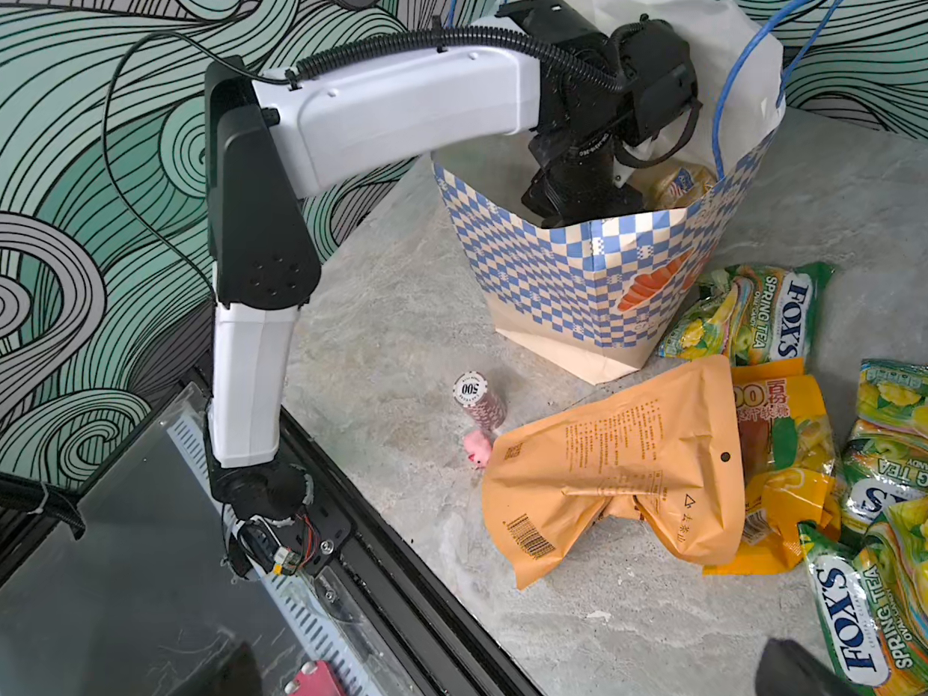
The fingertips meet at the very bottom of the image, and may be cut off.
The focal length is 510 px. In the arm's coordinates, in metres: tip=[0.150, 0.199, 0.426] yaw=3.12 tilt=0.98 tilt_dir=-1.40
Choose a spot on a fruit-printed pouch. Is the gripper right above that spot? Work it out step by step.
Fruit-printed pouch: at (913, 604)
Spot straight below the gripper: (633, 666)
Offset right in the picture ~ 0.215 m
Offset up in the picture ~ 0.038 m
Picture right, in the arm's axes = (cos(yaw), sin(yaw)) = (cos(3.12), sin(3.12)) = (-1.000, 0.022)
Picture up, in the arm's axes = (-sin(yaw), cos(yaw)) = (-0.022, -1.000)
Move = offset right * picture right + offset up * picture up = 0.215 * (-1.000, 0.022) + 0.038 * (-0.022, -1.000) = (-0.216, -0.033) m
Target = tip + move = (0.150, 0.199) + (-0.216, -0.033) = (-0.066, 0.166) m
Length of the move = sqrt((-0.216)**2 + (-0.033)**2) = 0.219 m
Lined up (within 0.02 m)? 0.219 >= 0.02, so no
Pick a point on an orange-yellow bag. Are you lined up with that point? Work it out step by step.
Orange-yellow bag: at (638, 454)
Spot straight below the gripper: (633, 666)
Offset right in the picture ~ 0.029 m
Offset up in the picture ~ 0.155 m
Picture right, in the arm's axes = (cos(yaw), sin(yaw)) = (cos(3.12), sin(3.12)) = (-1.000, 0.022)
Picture up, in the arm's axes = (-sin(yaw), cos(yaw)) = (-0.022, -1.000)
Move = offset right * picture right + offset up * picture up = 0.029 * (-1.000, 0.022) + 0.155 * (-0.022, -1.000) = (-0.032, -0.154) m
Target = tip + move = (0.150, 0.199) + (-0.032, -0.154) = (0.118, 0.045) m
Length of the move = sqrt((-0.032)**2 + (-0.154)**2) = 0.157 m
Lined up (within 0.02 m)? 0.157 >= 0.02, so no
